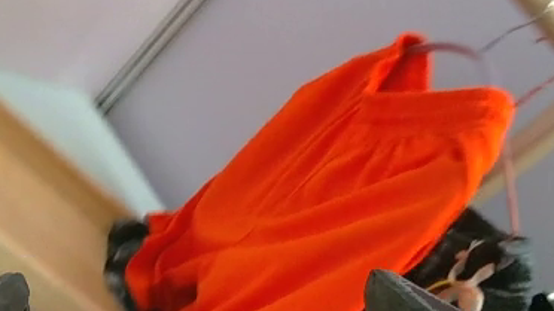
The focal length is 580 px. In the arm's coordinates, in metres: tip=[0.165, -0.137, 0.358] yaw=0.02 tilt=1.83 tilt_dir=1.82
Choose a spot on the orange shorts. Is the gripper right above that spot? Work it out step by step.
Orange shorts: at (316, 210)
Going straight down, the gripper lands: below the picture
Offset right in the picture: about 0.194 m
Offset up in the picture: about 0.332 m
Picture right, in the arm's axes = (cos(yaw), sin(yaw)) = (cos(0.02), sin(0.02)) = (1.000, 0.020)
Picture up, in the arm's axes = (-sin(yaw), cos(yaw)) = (-0.020, 1.000)
Move = offset right * picture right + offset up * picture up = 0.194 * (1.000, 0.020) + 0.332 * (-0.020, 1.000) = (0.187, 0.336) m
Goal = tip + move = (0.165, -0.137) + (0.187, 0.336) = (0.352, 0.199) m
Distance to move = sqrt(0.187^2 + 0.336^2) = 0.385 m
Lined up (within 0.02 m)? 0.385 >= 0.02, so no
